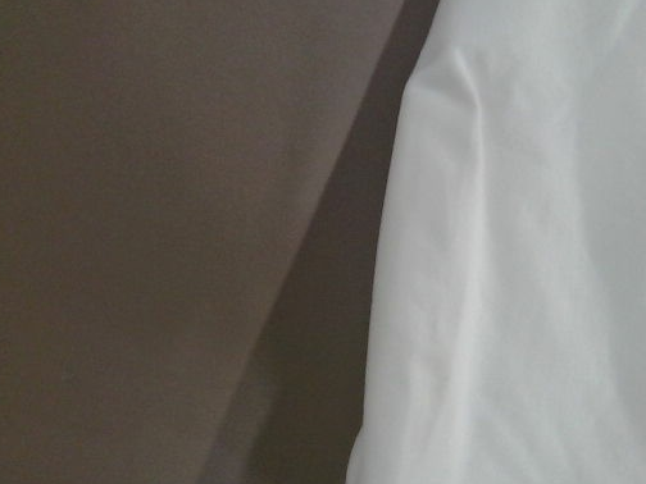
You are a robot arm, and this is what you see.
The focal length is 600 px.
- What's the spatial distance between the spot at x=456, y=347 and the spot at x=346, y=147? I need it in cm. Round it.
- 7 cm.
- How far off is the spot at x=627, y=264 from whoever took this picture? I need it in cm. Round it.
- 21 cm.
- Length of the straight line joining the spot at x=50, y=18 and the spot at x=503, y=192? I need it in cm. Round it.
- 15 cm.
